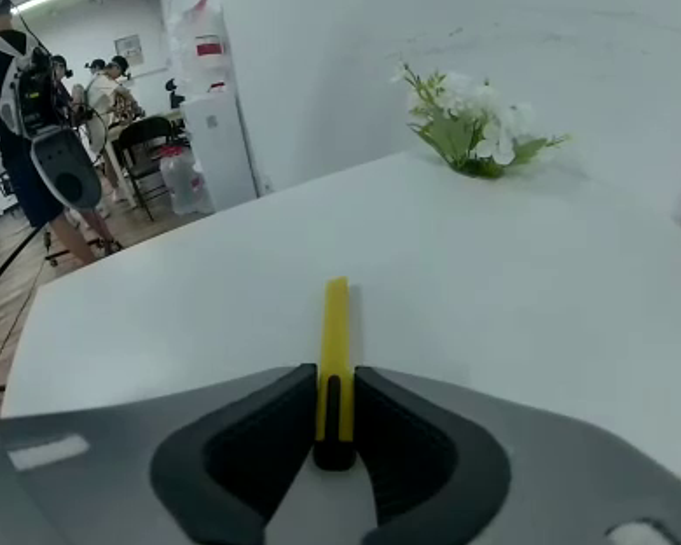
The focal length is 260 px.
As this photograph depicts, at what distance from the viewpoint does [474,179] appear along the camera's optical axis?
0.884 ft

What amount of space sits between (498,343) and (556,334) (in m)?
0.04

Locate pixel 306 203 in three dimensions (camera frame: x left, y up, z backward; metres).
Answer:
(0.034, 0.069, -0.255)

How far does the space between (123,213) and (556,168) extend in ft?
9.61

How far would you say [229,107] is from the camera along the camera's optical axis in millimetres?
1150

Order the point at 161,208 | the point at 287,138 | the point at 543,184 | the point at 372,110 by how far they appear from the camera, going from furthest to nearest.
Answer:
the point at 161,208, the point at 287,138, the point at 372,110, the point at 543,184

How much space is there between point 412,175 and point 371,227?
0.391ft

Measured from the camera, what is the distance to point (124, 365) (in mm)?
128

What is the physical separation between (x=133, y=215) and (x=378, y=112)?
7.949ft

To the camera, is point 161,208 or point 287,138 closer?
point 287,138

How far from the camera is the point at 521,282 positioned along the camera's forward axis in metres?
0.16

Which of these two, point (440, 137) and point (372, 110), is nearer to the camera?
point (440, 137)

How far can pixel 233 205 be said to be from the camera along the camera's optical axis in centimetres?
152.9

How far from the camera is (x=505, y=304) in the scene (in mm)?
145

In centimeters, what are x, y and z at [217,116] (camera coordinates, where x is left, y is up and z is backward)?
(64.7, 80.4, -114.8)

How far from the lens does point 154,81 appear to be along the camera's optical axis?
318.8 cm

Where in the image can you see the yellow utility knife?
[336,327]

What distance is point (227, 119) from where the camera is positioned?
1.19 meters
